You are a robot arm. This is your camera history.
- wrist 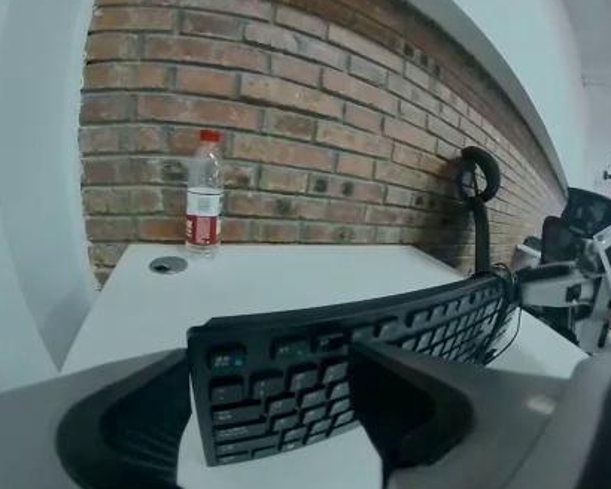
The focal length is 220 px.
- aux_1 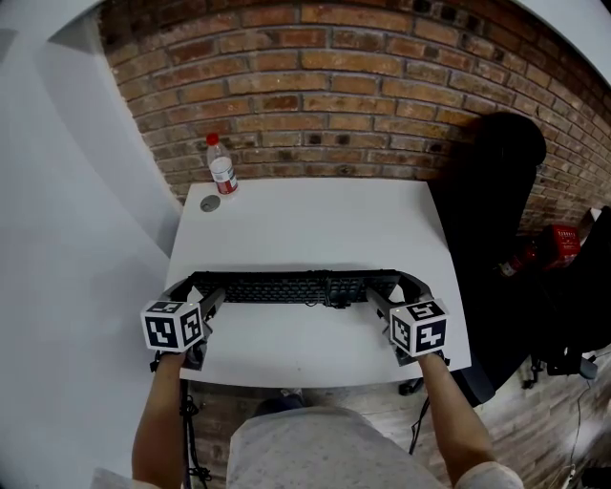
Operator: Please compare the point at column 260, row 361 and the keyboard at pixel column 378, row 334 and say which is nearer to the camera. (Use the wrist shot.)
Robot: the point at column 260, row 361
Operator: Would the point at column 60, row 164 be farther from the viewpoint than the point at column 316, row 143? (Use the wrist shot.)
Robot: no
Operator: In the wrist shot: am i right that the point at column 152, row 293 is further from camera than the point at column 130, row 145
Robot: no
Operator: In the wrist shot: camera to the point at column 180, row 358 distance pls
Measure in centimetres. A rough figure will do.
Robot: about 7 centimetres
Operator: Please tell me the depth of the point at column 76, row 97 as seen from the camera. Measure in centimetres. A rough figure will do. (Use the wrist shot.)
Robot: about 23 centimetres
